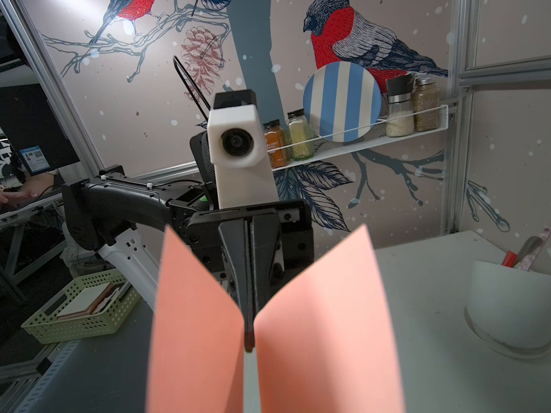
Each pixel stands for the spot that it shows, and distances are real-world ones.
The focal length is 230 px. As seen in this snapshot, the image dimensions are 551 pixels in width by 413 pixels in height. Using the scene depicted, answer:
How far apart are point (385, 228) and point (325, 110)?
16.87 inches

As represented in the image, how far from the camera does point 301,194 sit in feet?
2.437

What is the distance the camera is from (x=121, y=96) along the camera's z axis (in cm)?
60.1

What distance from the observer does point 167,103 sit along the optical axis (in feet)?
2.030

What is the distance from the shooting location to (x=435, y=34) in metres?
0.599

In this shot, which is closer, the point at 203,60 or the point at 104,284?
the point at 203,60

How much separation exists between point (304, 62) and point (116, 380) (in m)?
0.863

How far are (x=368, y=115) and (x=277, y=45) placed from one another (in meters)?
0.289

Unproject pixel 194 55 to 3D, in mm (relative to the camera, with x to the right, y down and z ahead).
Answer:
(-211, -365, 586)

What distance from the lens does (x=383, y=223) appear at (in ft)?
2.604

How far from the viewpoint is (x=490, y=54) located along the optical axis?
558 millimetres

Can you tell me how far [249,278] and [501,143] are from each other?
0.744 m

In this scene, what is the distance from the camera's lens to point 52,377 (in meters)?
0.572

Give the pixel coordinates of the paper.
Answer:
[323,321]

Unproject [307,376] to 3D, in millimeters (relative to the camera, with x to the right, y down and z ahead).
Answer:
(8, 41, 60)

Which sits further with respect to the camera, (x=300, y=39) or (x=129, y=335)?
(x=129, y=335)

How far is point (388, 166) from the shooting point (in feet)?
2.373

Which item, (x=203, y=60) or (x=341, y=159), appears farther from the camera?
(x=341, y=159)
